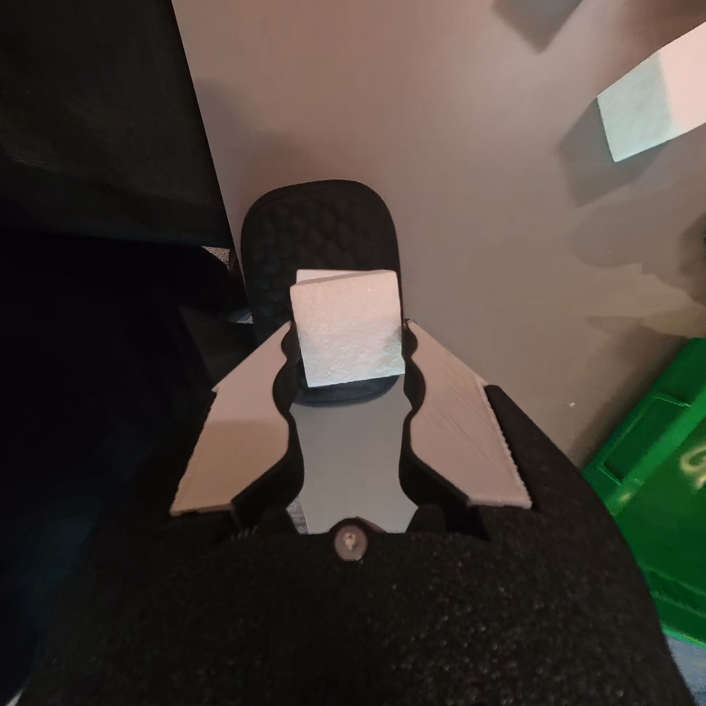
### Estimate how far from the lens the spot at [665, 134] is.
18 centimeters, roughly.

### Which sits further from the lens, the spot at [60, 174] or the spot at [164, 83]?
The spot at [164, 83] is the farther one.

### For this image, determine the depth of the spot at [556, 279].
About 25 centimeters.

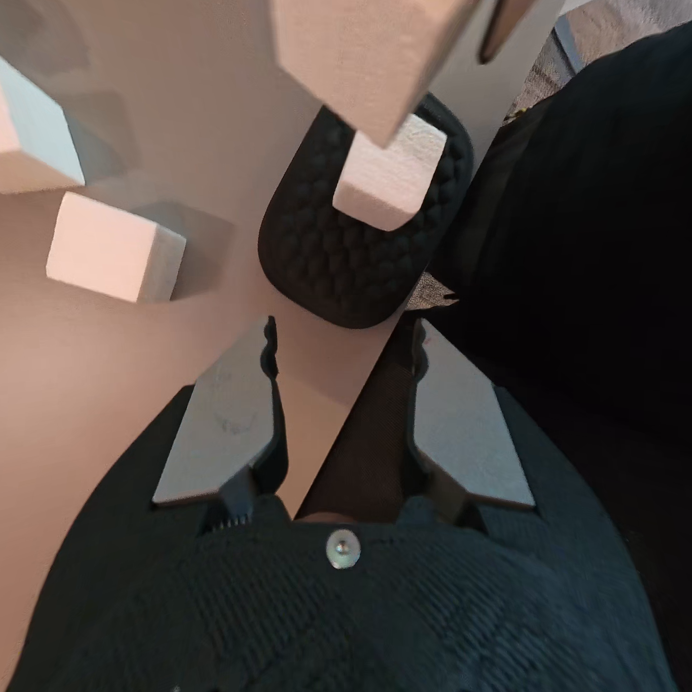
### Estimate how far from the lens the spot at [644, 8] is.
103 centimeters, roughly.

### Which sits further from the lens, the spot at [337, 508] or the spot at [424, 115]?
The spot at [337, 508] is the farther one.

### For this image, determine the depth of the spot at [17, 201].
About 20 centimeters.

